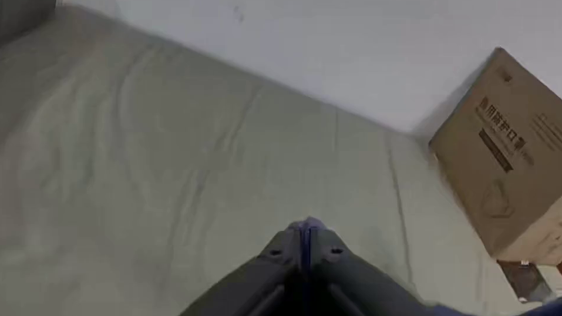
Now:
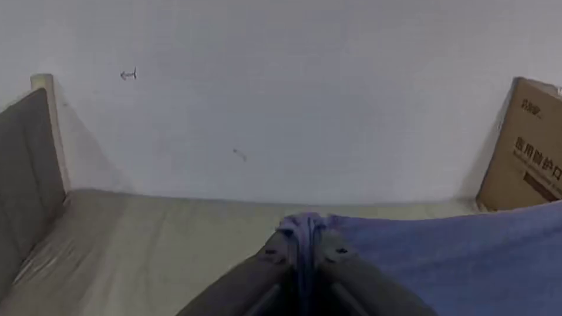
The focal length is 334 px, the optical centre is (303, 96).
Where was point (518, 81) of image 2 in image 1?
[499, 50]
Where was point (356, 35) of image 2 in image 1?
out of view
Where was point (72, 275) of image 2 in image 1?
[44, 68]
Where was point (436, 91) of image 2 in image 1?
[428, 25]
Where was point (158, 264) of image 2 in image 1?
[133, 82]
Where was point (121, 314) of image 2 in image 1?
[85, 112]
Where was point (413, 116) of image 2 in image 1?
[401, 38]
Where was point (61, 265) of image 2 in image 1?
[35, 58]
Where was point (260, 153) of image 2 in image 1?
[257, 19]
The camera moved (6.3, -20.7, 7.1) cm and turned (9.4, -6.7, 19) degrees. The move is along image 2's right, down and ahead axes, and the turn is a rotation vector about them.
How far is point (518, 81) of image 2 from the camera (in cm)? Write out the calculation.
Same point in image 1: (499, 50)
Lens distortion: too large to triangulate
Estimated depth ≈ 103.8 cm
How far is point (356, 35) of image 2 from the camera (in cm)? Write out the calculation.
Same point in image 1: out of view, so can't triangulate
Estimated depth ≈ 91.5 cm
